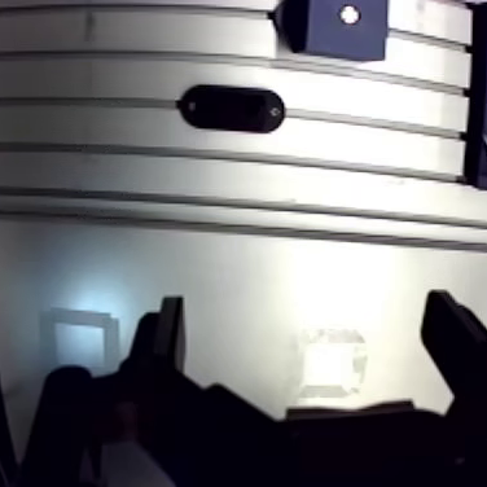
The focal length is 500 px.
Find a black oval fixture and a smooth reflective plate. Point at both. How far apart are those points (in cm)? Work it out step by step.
Black oval fixture: pixel (231, 108), depth ≈ 47.7 cm
Smooth reflective plate: pixel (189, 279), depth ≈ 54.1 cm
Gap in the image plane ≈ 17.7 cm
Depth gap = 54.1 − 47.7 = 6.4 cm
Straight-line distance = √(gap in the image plane² + depth gap²) = √(17.7² + 6.4²) = 18.8 cm
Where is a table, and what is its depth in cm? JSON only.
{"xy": [189, 181], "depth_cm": 51.7}
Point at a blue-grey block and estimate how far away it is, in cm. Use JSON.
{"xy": [320, 34], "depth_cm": 40.1}
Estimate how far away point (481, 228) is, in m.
0.536
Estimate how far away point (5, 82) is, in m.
0.478
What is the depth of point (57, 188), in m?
0.519
